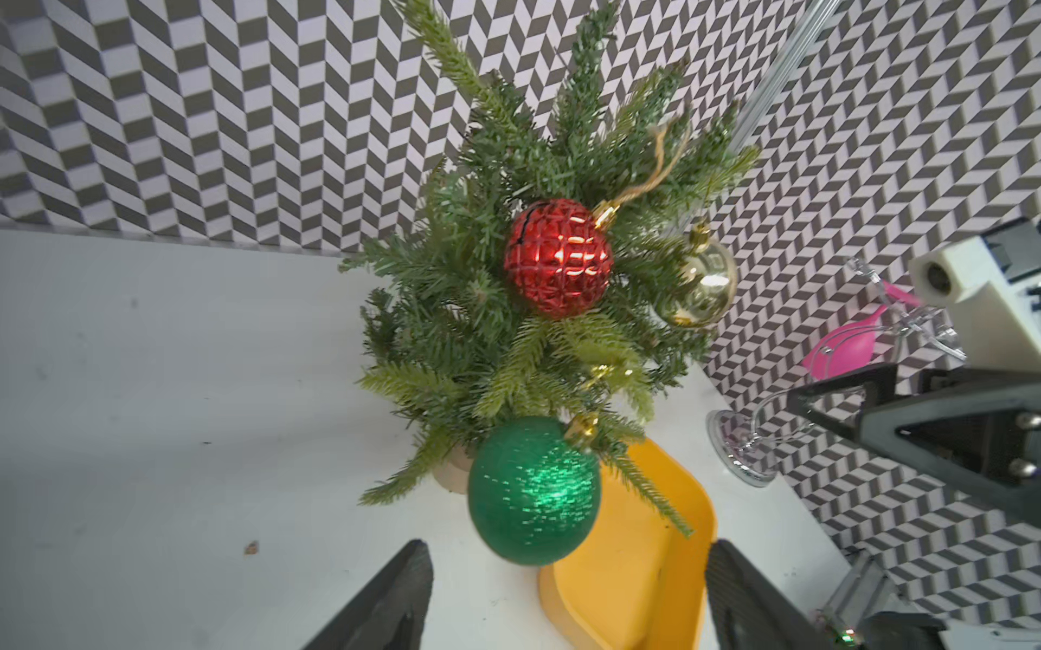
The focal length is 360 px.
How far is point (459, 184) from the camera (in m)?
0.180
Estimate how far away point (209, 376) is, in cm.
36.9
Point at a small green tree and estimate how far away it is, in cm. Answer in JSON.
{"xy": [475, 364], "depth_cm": 22.8}
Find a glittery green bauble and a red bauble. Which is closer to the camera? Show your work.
Glittery green bauble: pixel (533, 479), depth ~ 15.1 cm
Red bauble: pixel (558, 251), depth ~ 18.0 cm
Compare the depths: 15.1 < 18.0
Closer: glittery green bauble
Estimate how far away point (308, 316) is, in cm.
46.4
